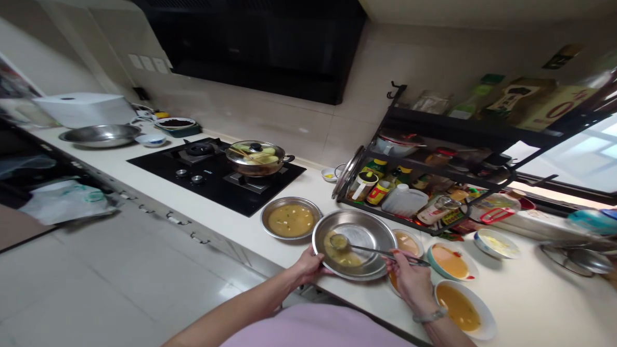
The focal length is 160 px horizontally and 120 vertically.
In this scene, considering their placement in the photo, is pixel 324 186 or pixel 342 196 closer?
pixel 342 196

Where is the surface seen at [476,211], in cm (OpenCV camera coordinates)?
(61.2, 18.4, 56.4)

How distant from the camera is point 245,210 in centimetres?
64.1

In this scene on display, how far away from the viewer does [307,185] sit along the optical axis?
31.76 inches

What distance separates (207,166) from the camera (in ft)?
2.847

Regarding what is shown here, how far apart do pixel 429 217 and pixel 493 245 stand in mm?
285

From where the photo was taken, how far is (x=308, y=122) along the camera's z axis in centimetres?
116.1

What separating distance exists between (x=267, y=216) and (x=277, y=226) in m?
0.066

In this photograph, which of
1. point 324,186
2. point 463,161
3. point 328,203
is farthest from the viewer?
point 324,186

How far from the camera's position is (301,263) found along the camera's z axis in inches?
15.85

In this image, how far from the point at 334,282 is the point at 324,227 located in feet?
0.613

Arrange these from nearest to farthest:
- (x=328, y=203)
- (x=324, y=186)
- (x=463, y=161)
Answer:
(x=463, y=161), (x=328, y=203), (x=324, y=186)

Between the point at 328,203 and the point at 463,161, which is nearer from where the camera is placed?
the point at 463,161

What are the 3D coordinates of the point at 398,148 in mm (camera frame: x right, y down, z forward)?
(289, -107, 502)

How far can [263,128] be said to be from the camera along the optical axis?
50.48 inches

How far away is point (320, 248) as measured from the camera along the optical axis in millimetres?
515

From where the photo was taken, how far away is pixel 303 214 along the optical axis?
62.2 centimetres

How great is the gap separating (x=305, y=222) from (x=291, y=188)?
25.5 cm

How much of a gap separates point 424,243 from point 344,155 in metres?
0.651

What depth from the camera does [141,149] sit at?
962mm

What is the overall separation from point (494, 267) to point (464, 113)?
0.699 meters

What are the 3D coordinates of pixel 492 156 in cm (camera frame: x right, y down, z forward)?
(52.5, -6.4, 43.4)
